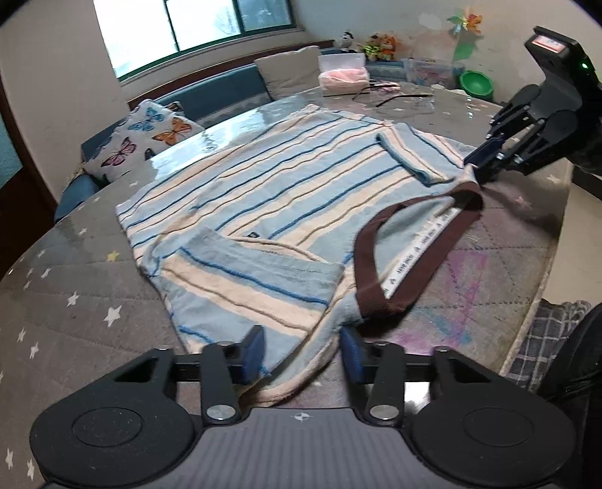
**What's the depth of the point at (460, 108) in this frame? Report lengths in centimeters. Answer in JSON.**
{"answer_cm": 45.3}

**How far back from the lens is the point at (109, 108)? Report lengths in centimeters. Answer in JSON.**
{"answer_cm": 132.9}

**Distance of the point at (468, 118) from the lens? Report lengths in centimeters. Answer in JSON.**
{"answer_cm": 40.8}

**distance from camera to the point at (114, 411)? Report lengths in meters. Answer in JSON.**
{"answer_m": 0.050}

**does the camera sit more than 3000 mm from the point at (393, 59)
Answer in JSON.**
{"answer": false}

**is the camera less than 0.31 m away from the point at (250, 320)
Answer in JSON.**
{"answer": true}

